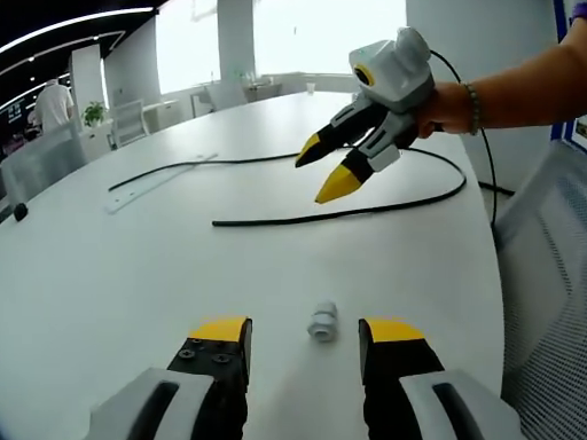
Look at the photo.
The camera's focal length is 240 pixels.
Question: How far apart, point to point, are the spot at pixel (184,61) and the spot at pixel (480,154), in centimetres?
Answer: 477.7cm

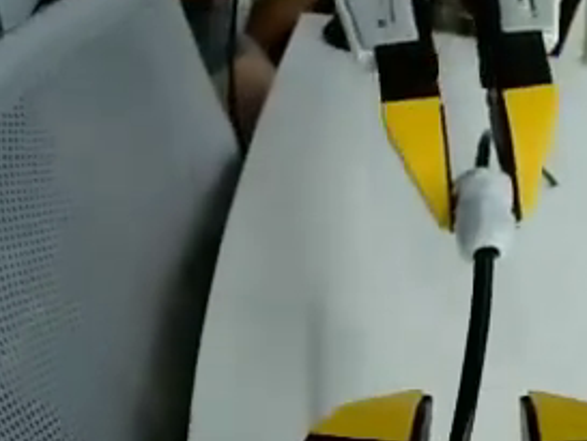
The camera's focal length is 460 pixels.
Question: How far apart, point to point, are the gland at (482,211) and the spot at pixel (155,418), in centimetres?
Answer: 21.8cm

